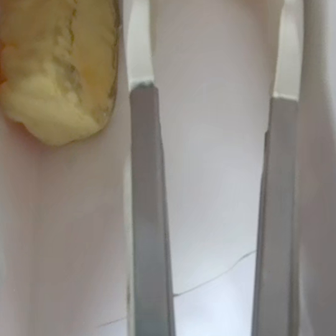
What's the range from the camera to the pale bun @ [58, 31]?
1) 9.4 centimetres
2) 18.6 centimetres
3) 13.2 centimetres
2) 18.6 centimetres

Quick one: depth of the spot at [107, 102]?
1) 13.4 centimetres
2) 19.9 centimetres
2) 19.9 centimetres

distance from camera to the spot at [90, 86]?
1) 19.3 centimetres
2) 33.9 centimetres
1) 19.3 centimetres

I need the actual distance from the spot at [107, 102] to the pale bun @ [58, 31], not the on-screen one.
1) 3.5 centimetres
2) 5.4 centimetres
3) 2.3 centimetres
1) 3.5 centimetres

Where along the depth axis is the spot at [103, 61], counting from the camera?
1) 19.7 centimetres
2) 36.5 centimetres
1) 19.7 centimetres

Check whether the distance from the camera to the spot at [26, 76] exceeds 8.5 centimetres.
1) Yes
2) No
1) Yes

